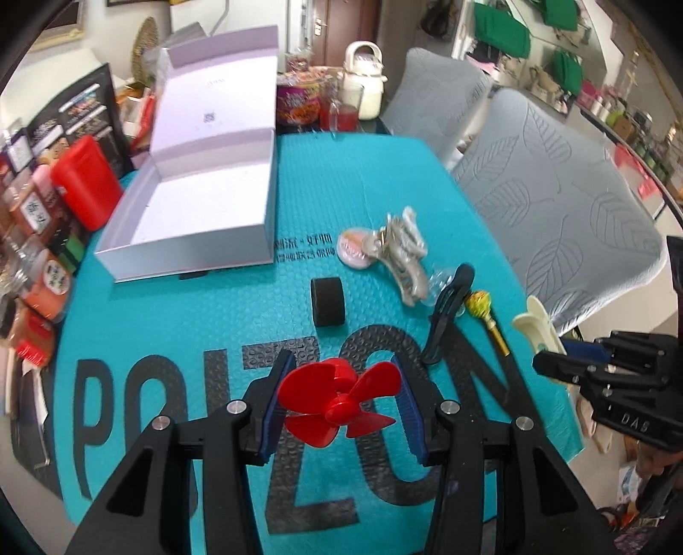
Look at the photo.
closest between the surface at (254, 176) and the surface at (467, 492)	the surface at (467, 492)
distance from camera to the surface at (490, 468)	16.5cm
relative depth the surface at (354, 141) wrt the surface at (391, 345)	18.2cm
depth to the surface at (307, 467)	17.4cm
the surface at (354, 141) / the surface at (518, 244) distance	34.5cm
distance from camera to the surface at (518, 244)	38.1cm
